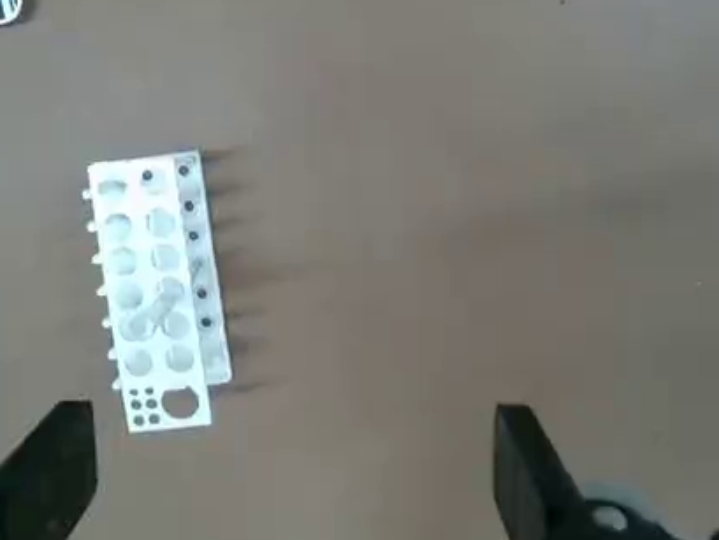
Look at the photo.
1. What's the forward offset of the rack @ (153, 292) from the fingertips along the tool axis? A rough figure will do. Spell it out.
Thirty-eight centimetres.
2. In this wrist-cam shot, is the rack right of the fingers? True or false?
False.
